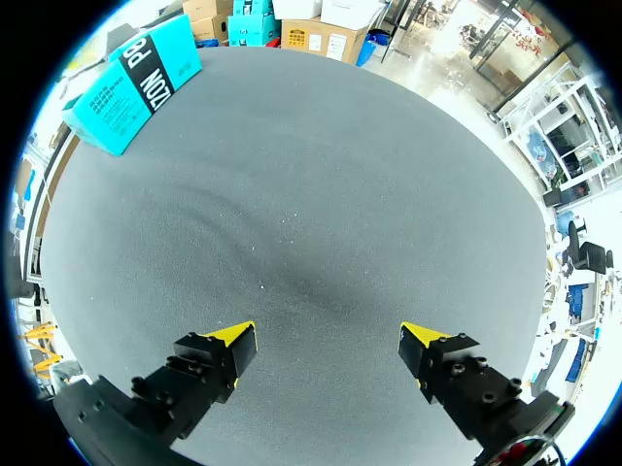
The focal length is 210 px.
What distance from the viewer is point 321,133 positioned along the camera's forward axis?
212mm

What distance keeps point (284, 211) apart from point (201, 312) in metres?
0.126

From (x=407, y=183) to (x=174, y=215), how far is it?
26.1cm

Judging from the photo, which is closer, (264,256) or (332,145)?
(264,256)

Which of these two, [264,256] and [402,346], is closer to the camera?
[402,346]

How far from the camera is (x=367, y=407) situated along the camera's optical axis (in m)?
0.162

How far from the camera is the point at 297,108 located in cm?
21.7

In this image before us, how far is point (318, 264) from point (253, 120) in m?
0.190

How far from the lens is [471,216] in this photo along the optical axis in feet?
0.731

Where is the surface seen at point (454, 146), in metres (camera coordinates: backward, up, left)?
(-0.246, 0.160, -0.206)

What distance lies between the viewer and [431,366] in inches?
2.82

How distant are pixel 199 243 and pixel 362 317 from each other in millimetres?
171

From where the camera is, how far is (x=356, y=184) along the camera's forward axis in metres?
0.204

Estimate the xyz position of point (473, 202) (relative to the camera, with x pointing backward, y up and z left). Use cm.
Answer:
(-22.9, 6.3, -21.2)

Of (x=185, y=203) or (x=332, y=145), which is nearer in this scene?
(x=185, y=203)

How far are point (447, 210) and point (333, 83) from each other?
247mm

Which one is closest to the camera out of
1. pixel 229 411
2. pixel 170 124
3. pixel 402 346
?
pixel 402 346

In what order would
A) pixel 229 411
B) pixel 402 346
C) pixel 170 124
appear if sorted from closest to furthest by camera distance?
pixel 402 346 < pixel 229 411 < pixel 170 124

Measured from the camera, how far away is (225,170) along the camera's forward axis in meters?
0.188

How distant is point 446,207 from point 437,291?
0.342 ft

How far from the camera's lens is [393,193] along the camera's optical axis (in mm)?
208

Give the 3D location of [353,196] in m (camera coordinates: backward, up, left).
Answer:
(-0.201, 0.051, -0.029)

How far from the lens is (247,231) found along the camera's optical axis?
7.09 inches
